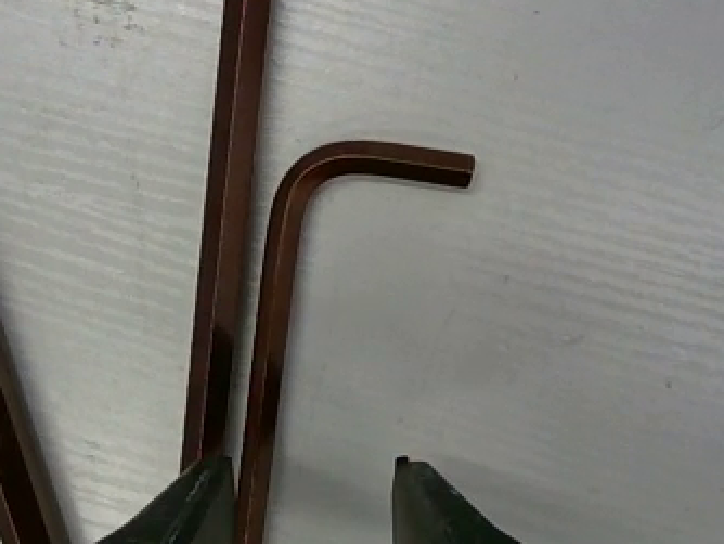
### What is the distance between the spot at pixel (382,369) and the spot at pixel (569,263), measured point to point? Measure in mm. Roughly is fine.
39

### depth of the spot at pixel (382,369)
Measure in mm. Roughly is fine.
162

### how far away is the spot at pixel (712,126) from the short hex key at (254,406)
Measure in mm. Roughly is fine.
97

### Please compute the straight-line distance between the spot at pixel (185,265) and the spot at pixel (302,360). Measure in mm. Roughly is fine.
28

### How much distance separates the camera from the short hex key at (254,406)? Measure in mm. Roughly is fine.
162

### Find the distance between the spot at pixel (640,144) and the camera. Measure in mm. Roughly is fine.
157

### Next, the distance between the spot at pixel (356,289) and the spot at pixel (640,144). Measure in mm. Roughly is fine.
56

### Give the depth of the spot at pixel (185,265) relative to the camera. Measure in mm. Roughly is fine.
159

